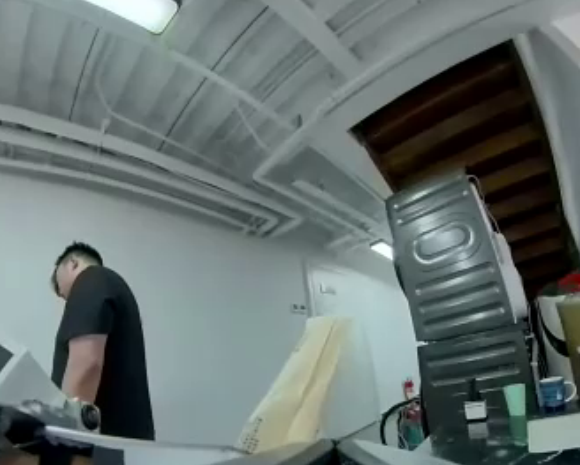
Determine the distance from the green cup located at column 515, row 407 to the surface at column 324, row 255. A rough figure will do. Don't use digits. two hundred eighty-one centimetres
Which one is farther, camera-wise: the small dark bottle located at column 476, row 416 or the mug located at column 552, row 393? the small dark bottle
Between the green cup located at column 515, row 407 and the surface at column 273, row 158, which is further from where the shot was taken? the surface at column 273, row 158
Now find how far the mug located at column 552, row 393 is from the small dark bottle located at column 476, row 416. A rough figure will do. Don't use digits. twenty-five centimetres
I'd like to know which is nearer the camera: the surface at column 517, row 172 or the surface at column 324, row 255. the surface at column 517, row 172
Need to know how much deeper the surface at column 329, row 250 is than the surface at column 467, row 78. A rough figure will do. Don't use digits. one hundred eighty-eight centimetres
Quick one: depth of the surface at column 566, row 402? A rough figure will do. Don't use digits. forty centimetres
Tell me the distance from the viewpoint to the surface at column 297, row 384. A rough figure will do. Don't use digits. fifteen centimetres
